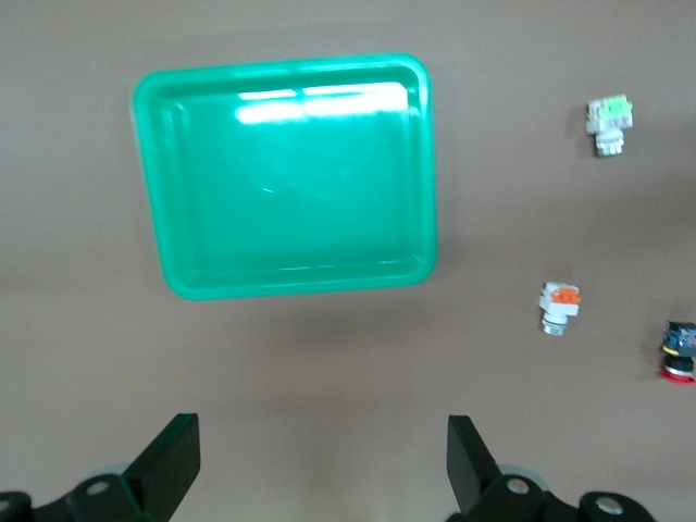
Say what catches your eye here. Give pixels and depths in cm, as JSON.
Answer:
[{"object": "red mushroom cap", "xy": [679, 352], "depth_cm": 54.4}, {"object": "green tray", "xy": [426, 164], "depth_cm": 48.3}]

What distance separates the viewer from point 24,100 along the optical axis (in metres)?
0.49

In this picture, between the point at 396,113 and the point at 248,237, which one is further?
the point at 248,237

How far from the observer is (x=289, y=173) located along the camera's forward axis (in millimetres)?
511

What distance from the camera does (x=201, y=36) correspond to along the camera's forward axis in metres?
0.48

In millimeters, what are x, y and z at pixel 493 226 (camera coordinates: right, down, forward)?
(178, -49, 528)

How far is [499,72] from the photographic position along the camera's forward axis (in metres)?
0.48

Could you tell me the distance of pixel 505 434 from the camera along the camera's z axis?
597 millimetres

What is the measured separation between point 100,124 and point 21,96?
0.09 m

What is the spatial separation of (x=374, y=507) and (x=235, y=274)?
0.40 m

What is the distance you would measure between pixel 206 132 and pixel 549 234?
1.448 ft

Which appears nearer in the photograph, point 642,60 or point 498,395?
point 642,60

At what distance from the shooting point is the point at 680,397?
1.919 feet

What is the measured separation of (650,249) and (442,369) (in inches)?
12.16

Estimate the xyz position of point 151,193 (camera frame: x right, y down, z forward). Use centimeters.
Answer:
(-23.3, -8.5, 49.0)

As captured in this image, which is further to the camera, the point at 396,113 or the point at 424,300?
the point at 424,300

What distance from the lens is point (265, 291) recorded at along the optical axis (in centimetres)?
51.8

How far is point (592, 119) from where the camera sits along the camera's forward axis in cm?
48.5
